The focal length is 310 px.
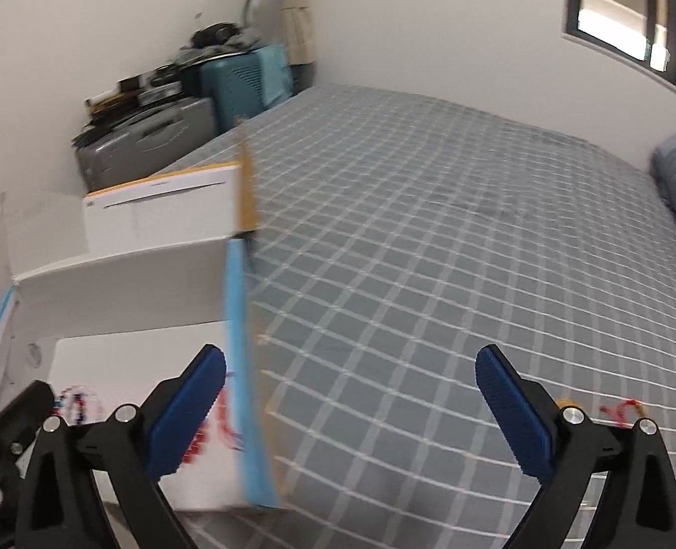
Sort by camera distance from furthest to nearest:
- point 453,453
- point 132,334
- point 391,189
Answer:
point 391,189 → point 132,334 → point 453,453

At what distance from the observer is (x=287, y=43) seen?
954 millimetres

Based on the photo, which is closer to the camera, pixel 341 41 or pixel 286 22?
pixel 286 22

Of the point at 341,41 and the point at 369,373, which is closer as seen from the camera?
the point at 369,373

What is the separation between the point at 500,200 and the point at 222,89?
90.7 centimetres

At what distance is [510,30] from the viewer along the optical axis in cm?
68.7

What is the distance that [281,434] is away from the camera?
0.876 ft

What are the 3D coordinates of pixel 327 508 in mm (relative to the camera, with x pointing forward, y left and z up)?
(214, 12, -204)

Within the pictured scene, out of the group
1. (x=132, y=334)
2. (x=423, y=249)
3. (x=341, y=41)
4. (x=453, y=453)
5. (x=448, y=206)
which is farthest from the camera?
(x=341, y=41)

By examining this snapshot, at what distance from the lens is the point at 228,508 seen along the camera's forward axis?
0.208 m

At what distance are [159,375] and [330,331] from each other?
0.687 ft

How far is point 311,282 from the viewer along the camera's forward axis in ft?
1.352

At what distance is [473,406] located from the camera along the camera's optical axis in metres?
0.278

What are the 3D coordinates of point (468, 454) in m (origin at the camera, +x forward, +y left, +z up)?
(0.242, -0.121, -0.174)

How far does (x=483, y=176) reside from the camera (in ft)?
2.231

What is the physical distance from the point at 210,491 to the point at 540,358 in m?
0.390

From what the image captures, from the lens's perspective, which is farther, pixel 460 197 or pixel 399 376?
pixel 460 197

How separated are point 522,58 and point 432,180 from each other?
67.6 centimetres

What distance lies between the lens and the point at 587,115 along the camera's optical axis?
719 millimetres

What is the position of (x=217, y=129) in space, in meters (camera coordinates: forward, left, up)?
(0.925, 0.419, 0.492)

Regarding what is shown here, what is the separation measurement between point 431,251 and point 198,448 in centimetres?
41.6

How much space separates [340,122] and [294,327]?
75.3 cm

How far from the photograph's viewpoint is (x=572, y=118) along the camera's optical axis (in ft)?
2.503
